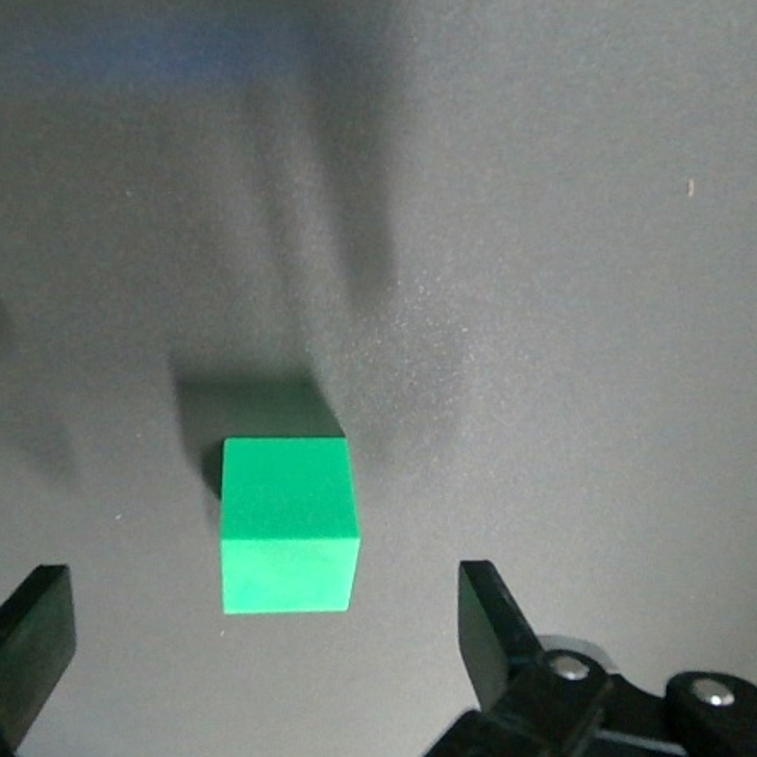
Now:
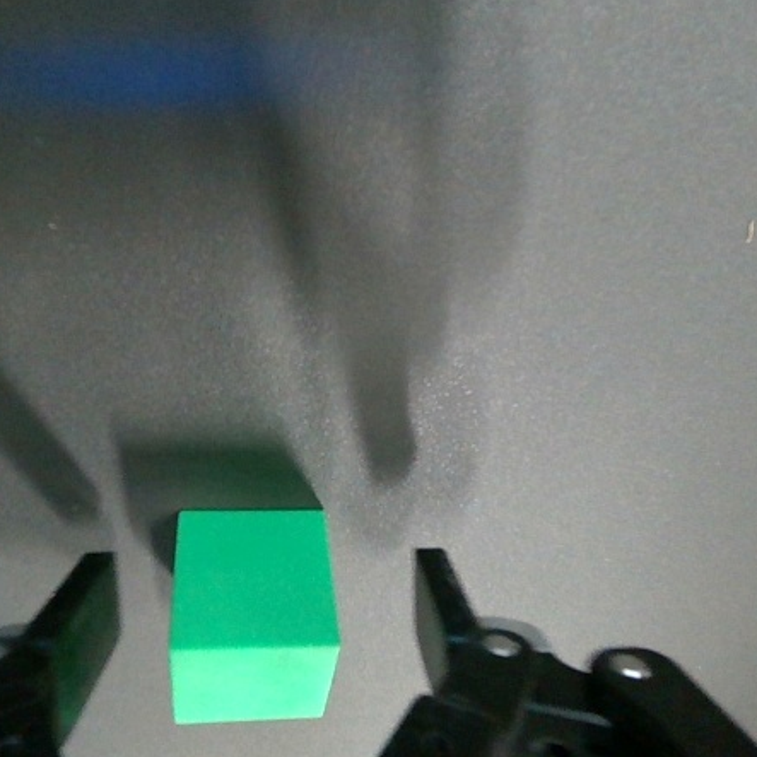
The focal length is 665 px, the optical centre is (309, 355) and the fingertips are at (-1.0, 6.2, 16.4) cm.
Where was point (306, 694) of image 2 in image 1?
[333, 583]
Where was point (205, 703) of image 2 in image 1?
[249, 591]
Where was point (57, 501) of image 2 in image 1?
[124, 431]
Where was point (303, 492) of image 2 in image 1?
[328, 421]
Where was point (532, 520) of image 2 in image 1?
[525, 447]
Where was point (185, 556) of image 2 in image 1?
[230, 473]
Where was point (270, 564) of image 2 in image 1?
[301, 479]
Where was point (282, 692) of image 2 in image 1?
[313, 582]
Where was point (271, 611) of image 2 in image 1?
[302, 513]
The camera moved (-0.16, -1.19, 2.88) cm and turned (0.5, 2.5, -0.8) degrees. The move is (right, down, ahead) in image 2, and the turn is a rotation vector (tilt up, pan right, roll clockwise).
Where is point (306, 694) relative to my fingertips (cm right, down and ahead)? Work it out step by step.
Match in image 1: (333, 583)
Lens distortion: small
With the camera's turn undone = (333, 583) rotated by (-0.5, -2.5, 0.8) degrees = (301, 589)
Shift in y = 589 − 694 = -105 px
Pixels from centre = 589 − 355 = 234 px
Depth = (focal length × move down − pixels from centre × move ahead) ÷ shift = (665 × (-1.19) − 234 × 2.88) ÷ (-105) = (-791.35 − 673.92) ÷ (-105) = -1465.27 ÷ (-105) = 14.0 cm
Right of the camera = (x − centre x) × depth ÷ focal length = (306 − 309) × 14.0 ÷ 665 = -0.1 cm
Down from the camera = (y − centre y) × depth ÷ focal length = (694 − 355) × 14.0 ÷ 665 = 7.1 cm
From the fingertips = (right, down, depth) − fingertips = (-0.1, 7.1, 14.0) − (-1.0, 6.2, 16.4) = (0.9, 0.9, -2.4) cm
Would the fingertips close on that exact spot? maybe
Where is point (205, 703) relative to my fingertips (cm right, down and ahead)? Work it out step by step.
Match in image 1: (249, 591)
Lens distortion: small
With the camera's turn undone = (249, 591) rotated by (-0.5, -2.5, 0.8) degrees = (216, 598)
Shift in y = 598 − 703 = -105 px
Pixels from centre = 598 − 355 = 243 px
Depth = (focal length × move down − pixels from centre × move ahead) ÷ shift = (665 × (-1.19) − 243 × 2.88) ÷ (-105) = (-791.35 − 699.84) ÷ (-105) = -1491.19 ÷ (-105) = 14.2 cm
Right of the camera = (x − centre x) × depth ÷ focal length = (205 − 309) × 14.2 ÷ 665 = -2.2 cm
Down from the camera = (y − centre y) × depth ÷ focal length = (703 − 355) × 14.2 ÷ 665 = 7.4 cm
From the fingertips = (right, down, depth) − fingertips = (-2.2, 7.4, 14.2) − (-1.0, 6.2, 16.4) = (-1.2, 1.2, -2.2) cm
Would the fingertips close on that exact spot? maybe
